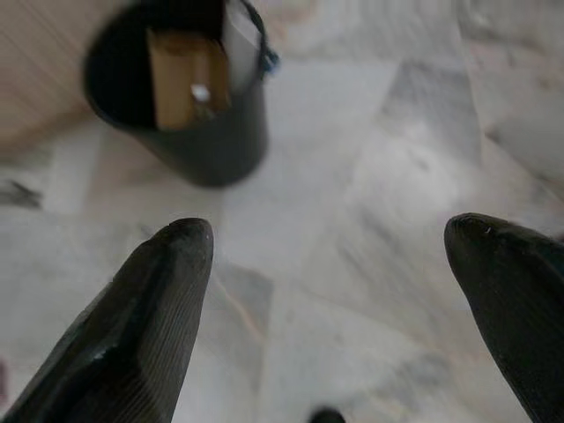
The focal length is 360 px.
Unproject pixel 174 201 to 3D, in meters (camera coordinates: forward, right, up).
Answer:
(0.811, -0.241, 0.005)

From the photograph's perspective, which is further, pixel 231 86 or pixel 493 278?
pixel 231 86

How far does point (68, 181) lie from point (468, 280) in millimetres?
937

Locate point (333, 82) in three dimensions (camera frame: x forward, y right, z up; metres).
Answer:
(0.852, 0.127, 0.289)

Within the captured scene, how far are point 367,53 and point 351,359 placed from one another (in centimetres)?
69.2

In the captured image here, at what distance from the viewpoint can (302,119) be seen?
0.83 meters

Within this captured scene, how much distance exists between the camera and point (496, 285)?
7.8 cm

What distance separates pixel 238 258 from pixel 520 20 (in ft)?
2.88

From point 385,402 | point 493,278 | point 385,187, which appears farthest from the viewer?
point 385,187

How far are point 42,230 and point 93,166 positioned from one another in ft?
0.61

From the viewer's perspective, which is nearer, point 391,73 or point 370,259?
point 370,259

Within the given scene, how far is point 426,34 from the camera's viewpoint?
0.87 meters

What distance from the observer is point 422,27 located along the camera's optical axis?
0.88 m

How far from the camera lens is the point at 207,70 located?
0.72 m

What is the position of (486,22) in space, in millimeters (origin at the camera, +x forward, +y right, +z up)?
(869, 502, 440)

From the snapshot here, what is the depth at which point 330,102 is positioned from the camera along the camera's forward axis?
2.745 ft

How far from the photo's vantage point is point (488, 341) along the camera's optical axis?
0.08 meters

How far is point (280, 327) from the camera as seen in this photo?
2.188 ft

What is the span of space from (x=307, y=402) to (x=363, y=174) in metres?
0.46

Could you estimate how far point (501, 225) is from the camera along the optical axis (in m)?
0.08

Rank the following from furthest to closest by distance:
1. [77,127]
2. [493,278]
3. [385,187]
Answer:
[77,127]
[385,187]
[493,278]

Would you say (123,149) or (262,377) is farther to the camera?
(123,149)

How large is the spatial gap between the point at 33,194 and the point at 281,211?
1.956 ft
